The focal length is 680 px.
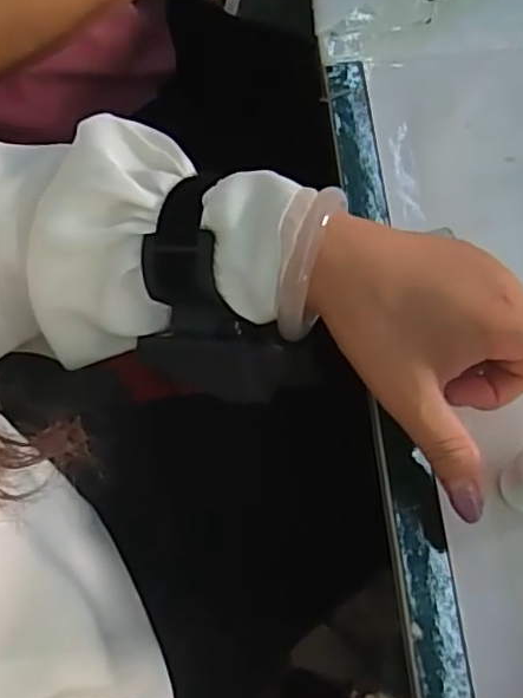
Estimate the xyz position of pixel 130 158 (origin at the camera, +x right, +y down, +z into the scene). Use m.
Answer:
(-0.060, -0.090, 0.317)

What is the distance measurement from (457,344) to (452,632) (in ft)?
0.401

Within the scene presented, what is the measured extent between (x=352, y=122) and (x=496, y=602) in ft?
0.915

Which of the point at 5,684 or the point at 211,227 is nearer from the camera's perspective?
the point at 5,684

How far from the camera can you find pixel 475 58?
16.62 inches

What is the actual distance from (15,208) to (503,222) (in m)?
0.260

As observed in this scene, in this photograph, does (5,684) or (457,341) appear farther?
(457,341)

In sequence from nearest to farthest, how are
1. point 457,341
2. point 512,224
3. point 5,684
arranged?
1. point 5,684
2. point 457,341
3. point 512,224

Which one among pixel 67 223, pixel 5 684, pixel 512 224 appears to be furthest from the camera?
pixel 512 224

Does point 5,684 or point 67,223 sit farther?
point 67,223

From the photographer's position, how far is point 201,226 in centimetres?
29.4

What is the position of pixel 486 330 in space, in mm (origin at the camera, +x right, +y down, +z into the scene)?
(91, -9, 265)

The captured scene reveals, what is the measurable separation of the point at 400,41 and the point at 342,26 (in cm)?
4.1

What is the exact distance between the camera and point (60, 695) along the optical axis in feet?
0.804

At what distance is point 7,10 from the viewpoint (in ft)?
1.280

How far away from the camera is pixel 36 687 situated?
233 mm

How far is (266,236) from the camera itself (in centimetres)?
28.0

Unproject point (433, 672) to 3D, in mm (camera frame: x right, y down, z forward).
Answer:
(72, 130, 285)

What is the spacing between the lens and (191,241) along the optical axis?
0.296 m

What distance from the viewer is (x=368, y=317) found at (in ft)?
0.889

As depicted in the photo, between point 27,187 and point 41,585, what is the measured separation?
0.546 feet

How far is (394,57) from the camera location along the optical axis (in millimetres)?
434

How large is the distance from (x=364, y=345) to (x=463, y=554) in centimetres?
10.9
